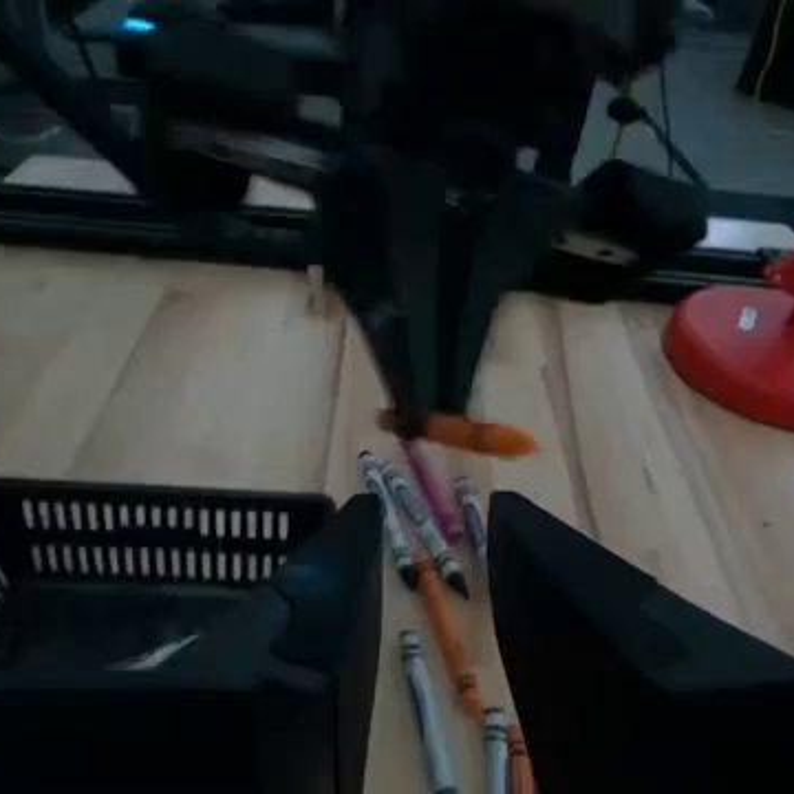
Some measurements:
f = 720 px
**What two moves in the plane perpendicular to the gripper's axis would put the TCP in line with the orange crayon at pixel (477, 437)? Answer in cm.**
The gripper should go 2.0 centimetres right and 2.2 centimetres down.

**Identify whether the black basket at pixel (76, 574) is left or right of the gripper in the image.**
Left, as far as I can tell.

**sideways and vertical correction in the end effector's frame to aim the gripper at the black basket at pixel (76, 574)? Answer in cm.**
To line the gripper up with the black basket at pixel (76, 574) in its own frame, it should move 14.1 centimetres left and 13.1 centimetres down.

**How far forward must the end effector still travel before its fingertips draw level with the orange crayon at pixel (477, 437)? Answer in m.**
Approximately 0.083 metres.

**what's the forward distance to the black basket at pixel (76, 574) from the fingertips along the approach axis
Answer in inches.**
Close to 7.0 inches.

